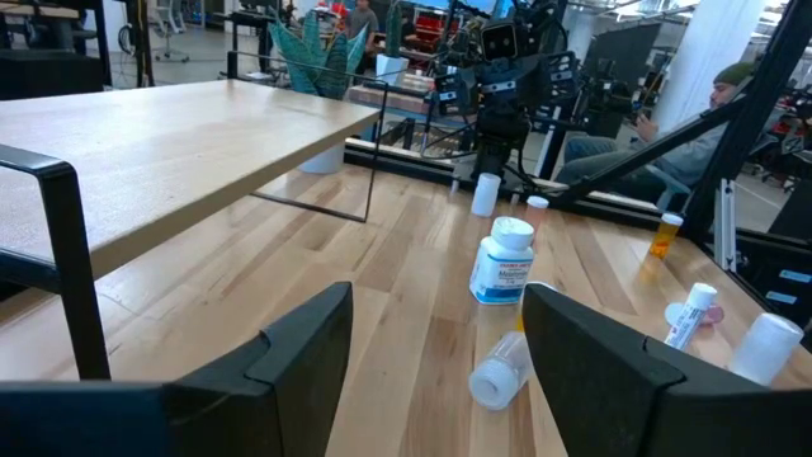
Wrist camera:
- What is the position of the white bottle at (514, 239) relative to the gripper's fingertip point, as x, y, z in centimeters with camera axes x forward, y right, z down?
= [10.0, 4.4, -1.5]
